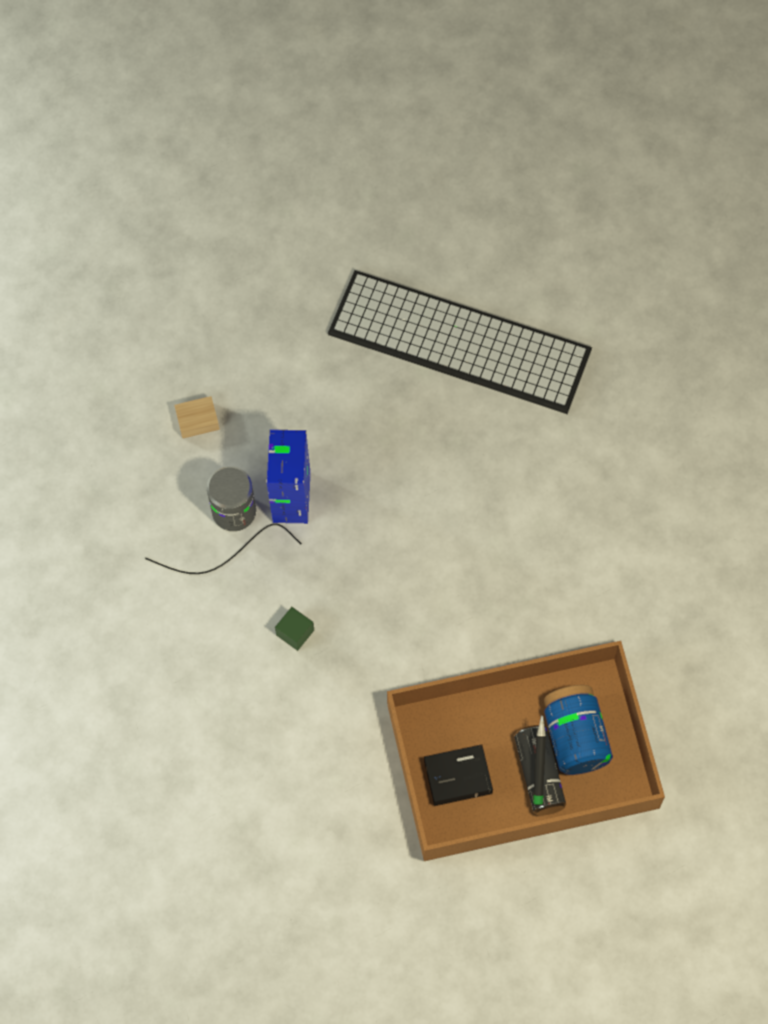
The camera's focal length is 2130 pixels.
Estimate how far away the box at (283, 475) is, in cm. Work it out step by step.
True size ~ 6.8 cm
Edge pixels: (267, 475), (309, 477)
Size in the image = sqrt((309 - 267)**2 + (477 - 475)**2) = 42 px
Depth = focal length * true size / size in the image = 2130 * 6.8 / 42 = 344.9 cm
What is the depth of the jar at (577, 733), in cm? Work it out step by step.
True size ~ 13.5 cm
Edge pixels: (565, 687), (588, 771)
Size in the image = sqrt((588 - 565)**2 + (771 - 687)**2) = 87 px
Depth = focal length * true size / size in the image = 2130 * 13.5 / 87 = 330.5 cm
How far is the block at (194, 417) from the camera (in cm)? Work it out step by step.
True size ~ 6.4 cm
Edge pixels: (178, 422), (215, 412)
Size in the image = sqrt((215 - 178)**2 + (422 - 412)**2) = 38 px
Depth = focal length * true size / size in the image = 2130 * 6.4 / 38 = 358.7 cm
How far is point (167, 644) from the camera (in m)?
3.460
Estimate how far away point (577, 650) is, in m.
3.372
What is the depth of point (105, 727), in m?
3.409
